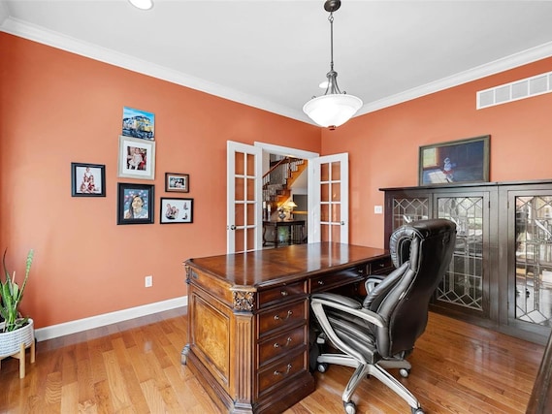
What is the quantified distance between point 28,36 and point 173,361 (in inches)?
121

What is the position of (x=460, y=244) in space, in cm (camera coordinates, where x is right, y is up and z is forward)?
(201, -41, 295)

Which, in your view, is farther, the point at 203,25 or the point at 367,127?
the point at 367,127

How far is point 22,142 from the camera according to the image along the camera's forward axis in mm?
2166

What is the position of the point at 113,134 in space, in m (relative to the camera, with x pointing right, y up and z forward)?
(-1.71, 0.77, 2.64)

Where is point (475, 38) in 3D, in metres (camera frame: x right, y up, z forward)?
(1.87, 1.59, 2.53)

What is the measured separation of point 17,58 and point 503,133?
4.81 metres

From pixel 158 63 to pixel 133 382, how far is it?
3.06 m

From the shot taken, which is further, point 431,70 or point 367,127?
point 367,127

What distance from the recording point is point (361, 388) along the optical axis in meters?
1.80

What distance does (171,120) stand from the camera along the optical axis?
3033mm

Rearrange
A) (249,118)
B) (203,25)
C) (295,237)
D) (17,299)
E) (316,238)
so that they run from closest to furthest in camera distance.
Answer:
(17,299)
(203,25)
(249,118)
(316,238)
(295,237)

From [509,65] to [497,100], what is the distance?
1.15 feet

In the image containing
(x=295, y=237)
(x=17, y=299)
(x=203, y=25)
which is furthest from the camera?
(x=295, y=237)

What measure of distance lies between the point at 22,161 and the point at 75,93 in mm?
796

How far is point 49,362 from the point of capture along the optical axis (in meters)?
1.96

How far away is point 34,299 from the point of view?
2.24 metres

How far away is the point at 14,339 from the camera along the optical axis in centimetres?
177

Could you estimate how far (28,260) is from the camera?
197cm

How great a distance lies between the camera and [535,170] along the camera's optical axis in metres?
2.76

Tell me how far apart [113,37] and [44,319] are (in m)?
2.71

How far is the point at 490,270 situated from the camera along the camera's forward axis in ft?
8.92

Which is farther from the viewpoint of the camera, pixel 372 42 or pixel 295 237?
pixel 295 237
